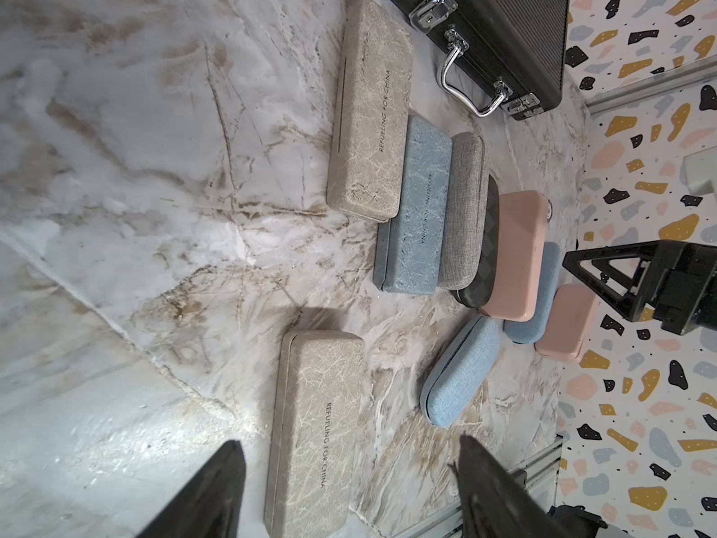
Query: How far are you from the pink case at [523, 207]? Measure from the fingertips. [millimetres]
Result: Approx. 405 mm
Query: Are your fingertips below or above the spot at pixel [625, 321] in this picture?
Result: Below
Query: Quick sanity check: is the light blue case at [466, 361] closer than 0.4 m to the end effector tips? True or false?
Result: True
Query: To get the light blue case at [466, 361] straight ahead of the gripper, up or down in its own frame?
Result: Down
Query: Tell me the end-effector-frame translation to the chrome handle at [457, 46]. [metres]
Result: Right by 0.116 m; up by 0.153 m; forward by 0.340 m
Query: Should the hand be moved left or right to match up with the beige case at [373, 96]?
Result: Right
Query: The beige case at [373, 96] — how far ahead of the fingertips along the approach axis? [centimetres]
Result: Approx. 23.3 cm
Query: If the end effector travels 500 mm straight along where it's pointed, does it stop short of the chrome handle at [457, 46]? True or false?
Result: False
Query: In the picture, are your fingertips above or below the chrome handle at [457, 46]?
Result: Below
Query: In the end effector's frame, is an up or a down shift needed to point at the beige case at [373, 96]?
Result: Up
